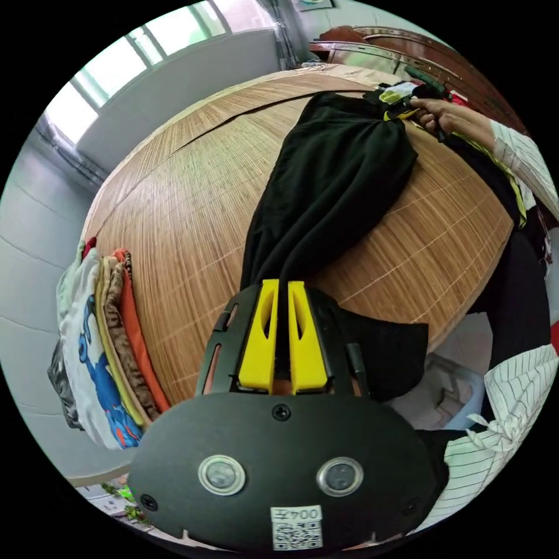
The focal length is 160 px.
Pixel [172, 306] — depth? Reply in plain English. Pixel [172, 306] lies at roughly 251 mm from the camera.
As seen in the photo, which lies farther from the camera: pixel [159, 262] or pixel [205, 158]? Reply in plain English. Out of pixel [159, 262] and pixel [205, 158], the one further from the camera is pixel [205, 158].
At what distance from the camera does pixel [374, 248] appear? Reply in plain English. Pixel [374, 248] sits 205 mm from the camera.
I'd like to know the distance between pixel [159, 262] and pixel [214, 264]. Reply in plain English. The distance from pixel [159, 262] to pixel [214, 264] is 149 mm.
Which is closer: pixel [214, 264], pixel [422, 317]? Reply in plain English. The nearer to the camera, of pixel [214, 264] and pixel [422, 317], is pixel [422, 317].
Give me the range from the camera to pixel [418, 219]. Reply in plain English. The depth of pixel [418, 219] is 199 mm.
